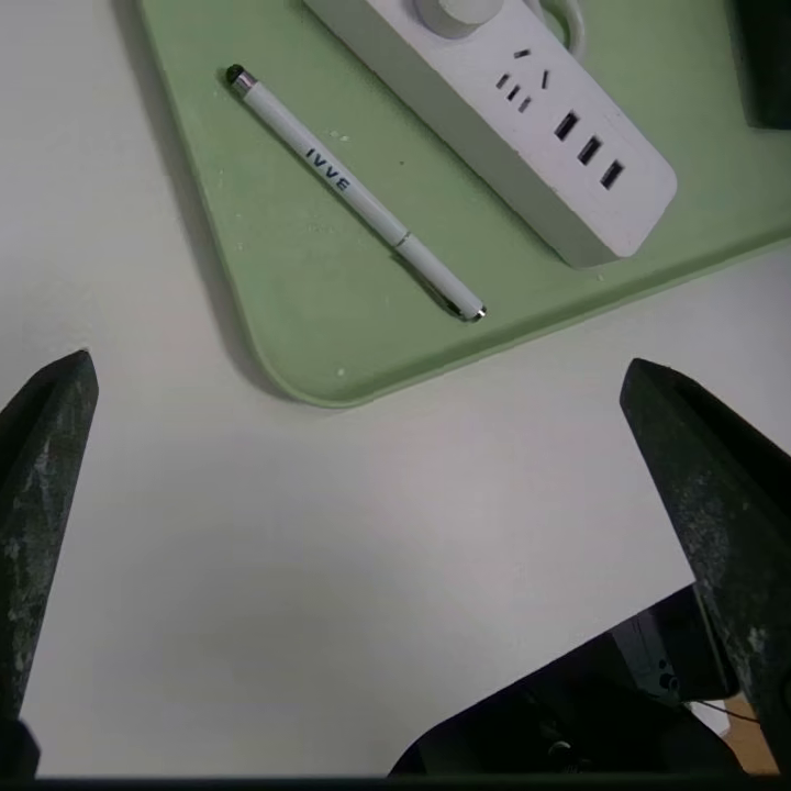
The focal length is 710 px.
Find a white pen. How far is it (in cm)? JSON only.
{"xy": [262, 102], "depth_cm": 26.8}
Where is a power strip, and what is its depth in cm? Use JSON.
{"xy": [491, 80], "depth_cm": 27.2}
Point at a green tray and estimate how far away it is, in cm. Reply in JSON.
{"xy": [354, 336], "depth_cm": 28.6}
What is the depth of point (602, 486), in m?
0.328
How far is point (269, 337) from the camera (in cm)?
27.5
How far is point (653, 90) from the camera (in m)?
0.337
